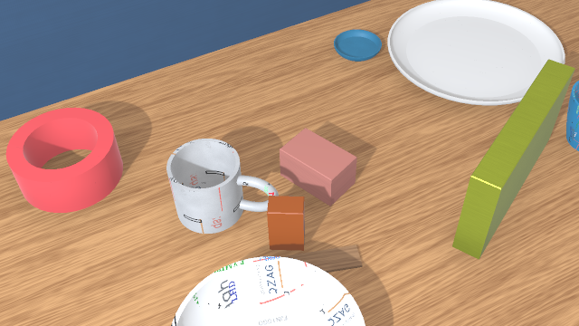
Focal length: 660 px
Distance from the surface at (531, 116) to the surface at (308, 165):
9 inches
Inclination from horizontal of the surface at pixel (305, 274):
65°
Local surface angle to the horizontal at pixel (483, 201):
90°
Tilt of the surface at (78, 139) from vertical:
0°
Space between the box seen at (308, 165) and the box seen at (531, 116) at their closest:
5 inches
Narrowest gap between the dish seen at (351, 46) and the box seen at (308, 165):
7 inches
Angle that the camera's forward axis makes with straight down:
43°
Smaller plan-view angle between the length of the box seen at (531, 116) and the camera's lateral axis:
56°
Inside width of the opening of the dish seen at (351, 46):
2 inches
